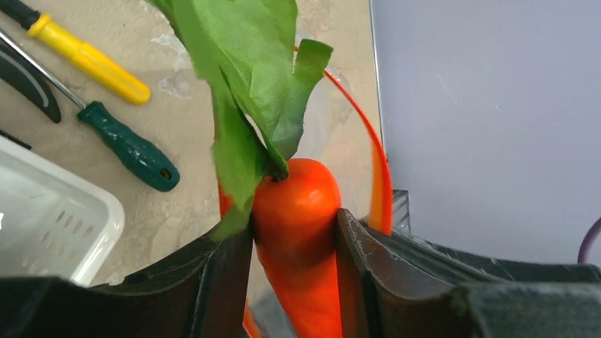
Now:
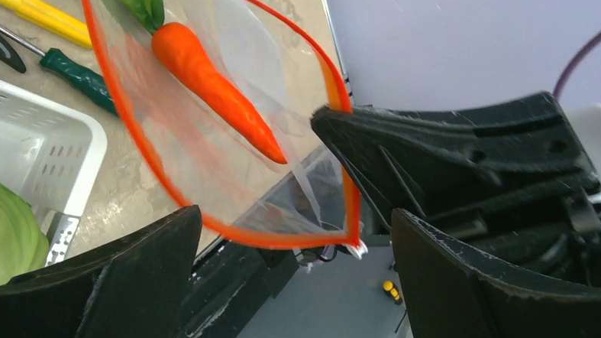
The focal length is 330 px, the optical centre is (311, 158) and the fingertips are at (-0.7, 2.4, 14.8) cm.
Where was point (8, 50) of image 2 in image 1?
[47, 98]
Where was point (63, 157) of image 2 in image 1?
[68, 231]
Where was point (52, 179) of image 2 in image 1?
[49, 254]
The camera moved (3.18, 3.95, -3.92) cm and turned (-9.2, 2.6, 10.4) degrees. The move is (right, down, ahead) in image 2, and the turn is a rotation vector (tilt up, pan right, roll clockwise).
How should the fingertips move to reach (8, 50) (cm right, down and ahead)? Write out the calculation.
In image 1: (47, 98)
Lens distortion: small
Corrected for the turn = (47, 98) rotated by (9.2, -2.6, -10.4) degrees = (0, 93)
Parallax in y = 93 - 50 = 43 px
Pixels from centre = 93 - 158 = -65 px
Depth = (focal length * move down - pixels from centre * move ahead) / parallax = (330 * 3.95 - (-65) * (-3.92)) / 43 = (1303.5 - 254.8) / 43 = 1048.7 / 43 = 24.4 cm
Right of the camera ≈ -22.7 cm
Down from the camera ≈ -8.1 cm
From the fingertips = (right, down, depth) - fingertips = (-22.7, -8.1, 24.4) - (-0.7, 2.4, 14.8) = (-22.0, -10.5, 9.6) cm
Between the fingers? no
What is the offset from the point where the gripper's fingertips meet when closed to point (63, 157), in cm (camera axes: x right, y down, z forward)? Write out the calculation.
In image 1: (68, 231)
Lens distortion: small
Corrected for the turn = (68, 231) rotated by (9.2, -2.6, -10.4) degrees = (65, 222)
Parallax in y = 222 - 157 = 65 px
Pixels from centre = 222 - 158 = 64 px
Depth = (focal length * move down - pixels from centre * move ahead) / parallax = (330 * 3.95 - 64 * (-3.92)) / 65 = (1303.5 - (-250.88)) / 65 = 1554.38 / 65 = 23.9 cm
Right of the camera ≈ -18.2 cm
Down from the camera ≈ 0.0 cm
From the fingertips = (right, down, depth) - fingertips = (-18.2, 0.0, 23.9) - (-0.7, 2.4, 14.8) = (-17.5, -2.4, 9.1) cm
Between the fingers? no
